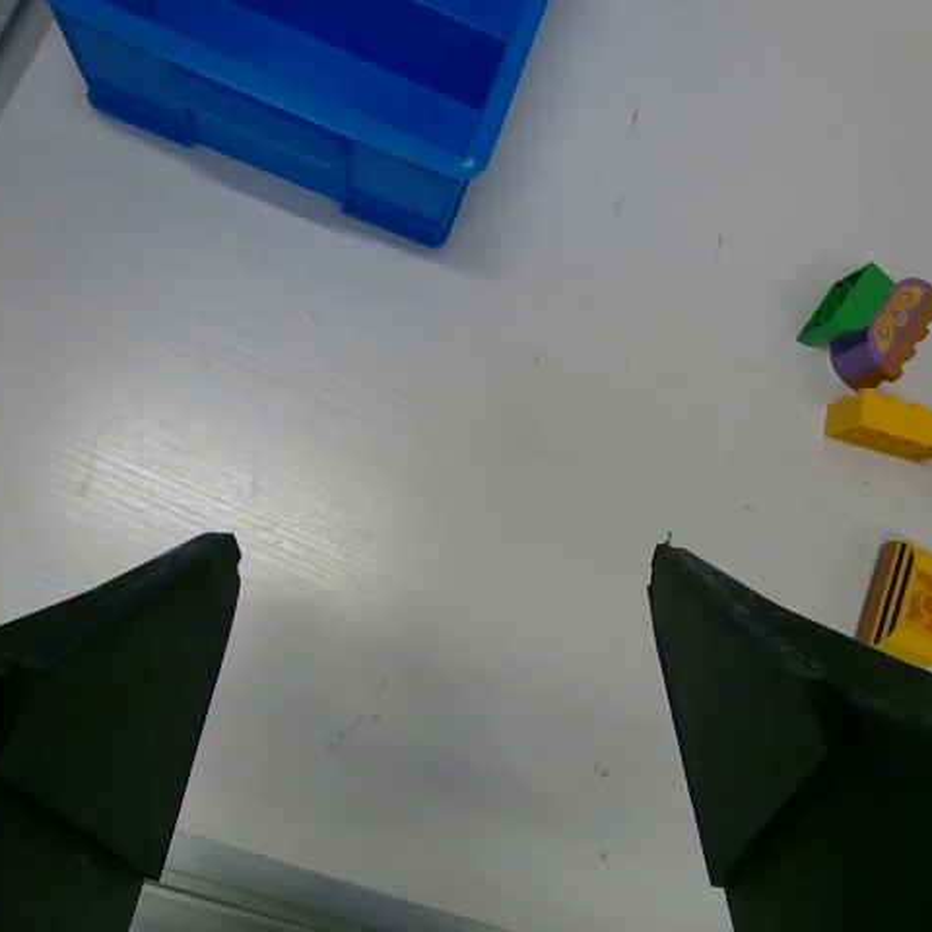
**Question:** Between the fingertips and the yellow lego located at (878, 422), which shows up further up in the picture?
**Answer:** the yellow lego located at (878, 422)

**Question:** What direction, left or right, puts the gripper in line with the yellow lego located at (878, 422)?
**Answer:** right

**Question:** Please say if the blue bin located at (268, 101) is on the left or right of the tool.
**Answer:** left

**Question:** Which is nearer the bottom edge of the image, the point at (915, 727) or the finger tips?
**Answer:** the point at (915, 727)

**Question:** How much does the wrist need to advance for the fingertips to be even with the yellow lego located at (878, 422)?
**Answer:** 8 in

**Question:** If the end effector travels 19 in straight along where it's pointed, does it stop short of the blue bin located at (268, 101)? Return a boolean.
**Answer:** false

